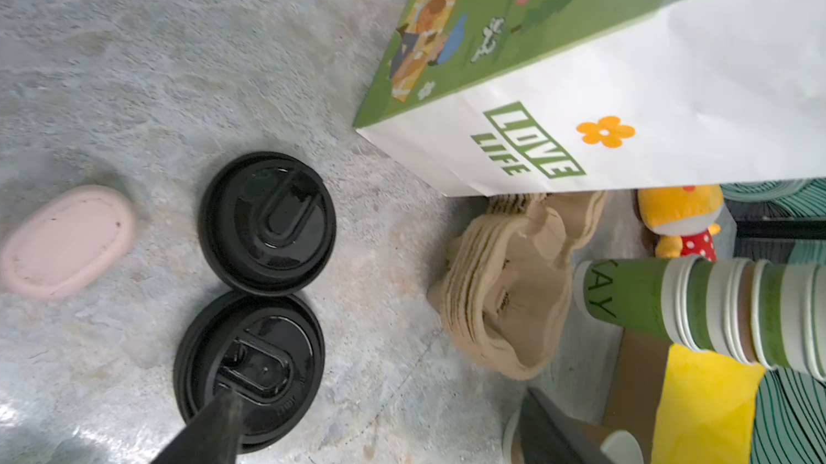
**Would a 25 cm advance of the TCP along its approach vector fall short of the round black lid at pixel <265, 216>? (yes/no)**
No

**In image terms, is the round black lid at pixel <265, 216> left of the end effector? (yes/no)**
Yes

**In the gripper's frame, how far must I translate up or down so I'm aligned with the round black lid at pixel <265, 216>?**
2.5 cm down

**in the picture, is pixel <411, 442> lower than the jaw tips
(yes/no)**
Yes

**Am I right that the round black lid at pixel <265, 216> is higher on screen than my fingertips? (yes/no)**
Yes

